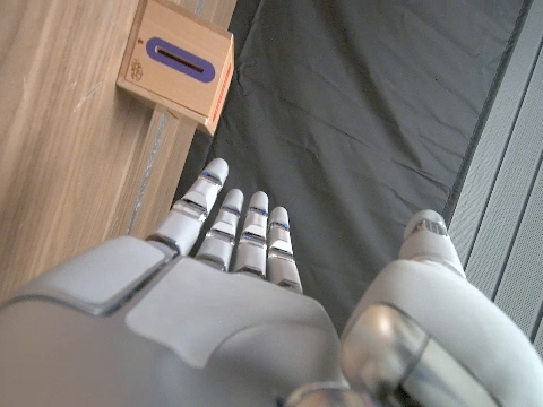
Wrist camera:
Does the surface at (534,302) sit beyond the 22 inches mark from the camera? Yes
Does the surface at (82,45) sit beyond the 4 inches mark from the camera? Yes
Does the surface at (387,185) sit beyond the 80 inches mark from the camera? No
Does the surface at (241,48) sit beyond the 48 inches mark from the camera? No
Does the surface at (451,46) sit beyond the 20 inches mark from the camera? Yes
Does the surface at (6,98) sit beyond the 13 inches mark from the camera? No
